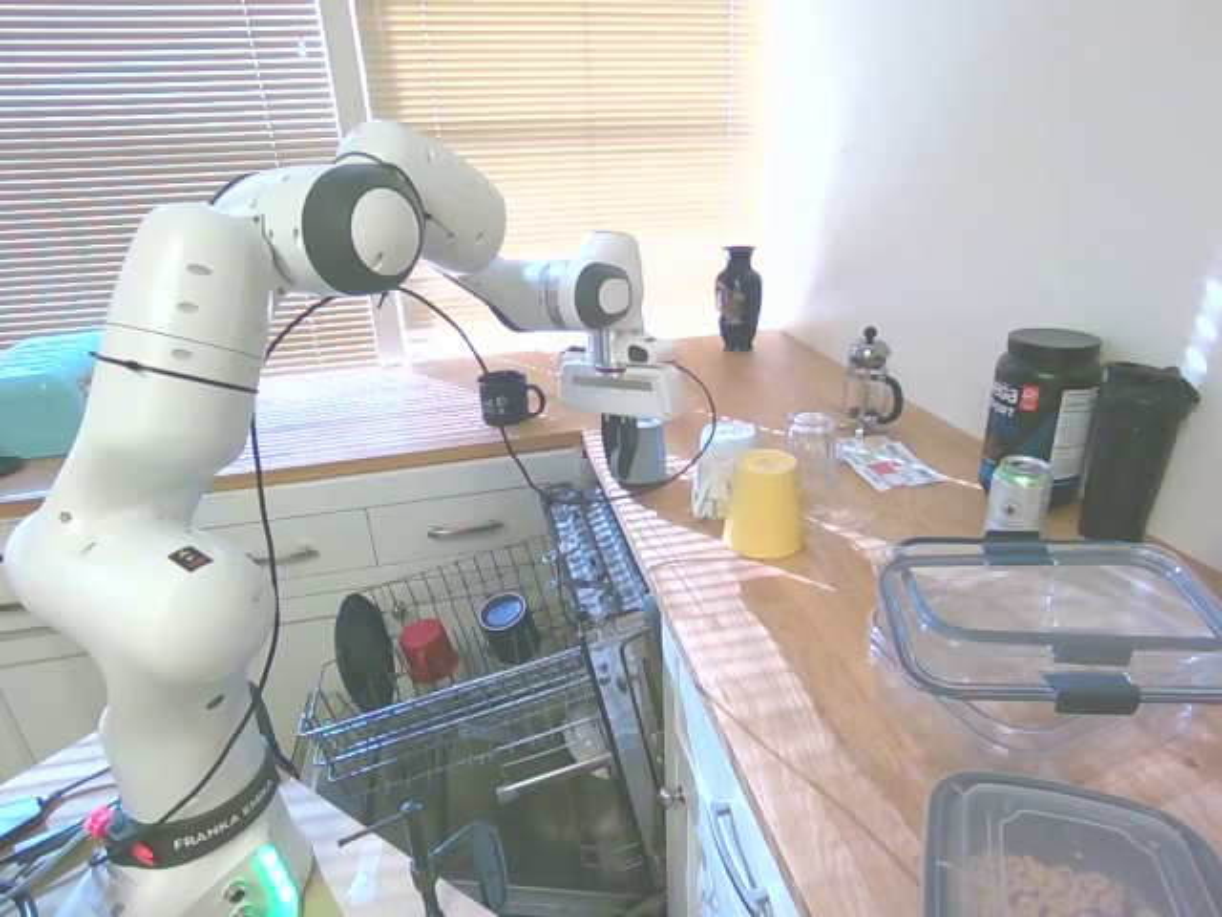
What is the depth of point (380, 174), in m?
0.596
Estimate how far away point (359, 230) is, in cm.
57.6
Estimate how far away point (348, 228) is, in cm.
57.1
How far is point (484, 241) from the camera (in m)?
0.760
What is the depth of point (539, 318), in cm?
97.1
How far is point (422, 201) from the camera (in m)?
0.689
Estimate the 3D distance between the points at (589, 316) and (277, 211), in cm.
42.1
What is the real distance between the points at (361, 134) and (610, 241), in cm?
39.1
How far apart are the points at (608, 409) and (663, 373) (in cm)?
11.3
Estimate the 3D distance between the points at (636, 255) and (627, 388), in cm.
18.4
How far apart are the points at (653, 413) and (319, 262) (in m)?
0.546
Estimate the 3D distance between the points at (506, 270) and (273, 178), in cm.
39.3
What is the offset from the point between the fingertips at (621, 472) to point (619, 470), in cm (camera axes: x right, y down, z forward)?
-0.3, -0.3, -1.3
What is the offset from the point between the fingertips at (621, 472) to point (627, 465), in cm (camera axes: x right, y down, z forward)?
0.8, -1.2, -1.0
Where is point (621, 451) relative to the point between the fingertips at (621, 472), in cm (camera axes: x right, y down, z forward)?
0.0, -3.1, -2.4
